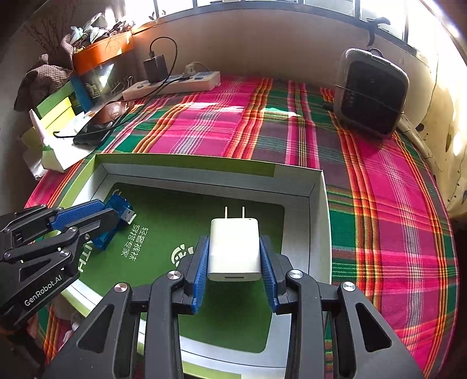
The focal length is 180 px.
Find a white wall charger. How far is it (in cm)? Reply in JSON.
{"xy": [234, 250], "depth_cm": 10.6}
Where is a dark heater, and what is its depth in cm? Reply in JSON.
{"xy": [370, 93], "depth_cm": 16.6}
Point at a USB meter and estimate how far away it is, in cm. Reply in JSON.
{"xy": [122, 208], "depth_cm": 14.3}
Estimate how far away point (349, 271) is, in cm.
11.0
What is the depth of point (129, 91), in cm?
34.4
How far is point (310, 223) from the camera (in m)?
0.14
